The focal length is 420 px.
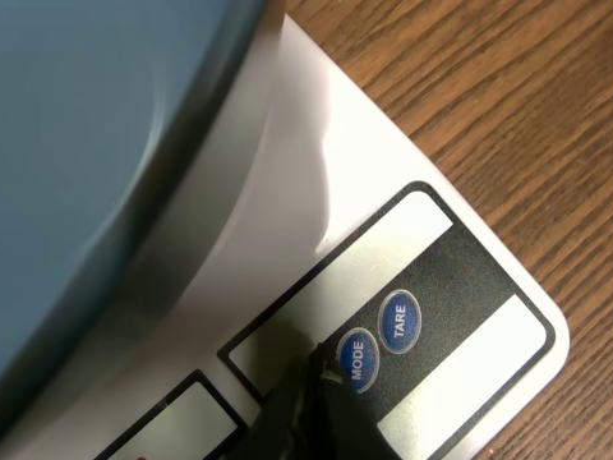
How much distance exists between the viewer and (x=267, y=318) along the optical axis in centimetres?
10.4

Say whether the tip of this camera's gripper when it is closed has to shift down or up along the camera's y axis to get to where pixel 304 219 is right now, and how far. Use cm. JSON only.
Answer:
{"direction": "up", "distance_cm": 3.7}

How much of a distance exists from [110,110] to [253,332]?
70 millimetres

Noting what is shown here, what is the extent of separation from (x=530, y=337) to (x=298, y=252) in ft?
0.208

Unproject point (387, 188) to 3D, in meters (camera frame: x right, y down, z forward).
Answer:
(0.021, -0.011, 0.107)

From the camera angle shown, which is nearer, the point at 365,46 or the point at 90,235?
the point at 90,235

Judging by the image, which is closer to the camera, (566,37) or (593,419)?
(593,419)

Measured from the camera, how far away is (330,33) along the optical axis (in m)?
0.140

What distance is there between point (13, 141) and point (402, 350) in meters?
0.116

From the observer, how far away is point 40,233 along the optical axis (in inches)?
4.25

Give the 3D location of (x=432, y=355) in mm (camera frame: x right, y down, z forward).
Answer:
(32, 32, 103)

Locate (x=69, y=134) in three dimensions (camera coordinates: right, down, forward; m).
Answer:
(-0.063, -0.025, 0.112)

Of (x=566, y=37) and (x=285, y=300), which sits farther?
(x=566, y=37)

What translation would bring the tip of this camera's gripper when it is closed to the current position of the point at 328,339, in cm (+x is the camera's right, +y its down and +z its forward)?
(0.3, -0.7, 0.8)

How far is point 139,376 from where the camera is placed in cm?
10.3

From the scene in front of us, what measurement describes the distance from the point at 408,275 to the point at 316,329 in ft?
0.088

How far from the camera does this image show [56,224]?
108 millimetres

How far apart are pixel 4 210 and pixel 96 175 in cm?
2.5

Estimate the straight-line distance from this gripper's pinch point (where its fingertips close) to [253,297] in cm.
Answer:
2.5

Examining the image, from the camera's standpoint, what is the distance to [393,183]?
0.108m

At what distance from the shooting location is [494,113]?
0.428 ft

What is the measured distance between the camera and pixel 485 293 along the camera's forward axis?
10.4 centimetres

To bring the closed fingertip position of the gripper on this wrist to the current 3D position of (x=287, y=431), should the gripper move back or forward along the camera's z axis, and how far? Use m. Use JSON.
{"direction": "back", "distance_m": 0.033}

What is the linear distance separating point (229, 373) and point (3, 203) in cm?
7.4

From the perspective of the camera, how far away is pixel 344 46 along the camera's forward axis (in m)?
0.138
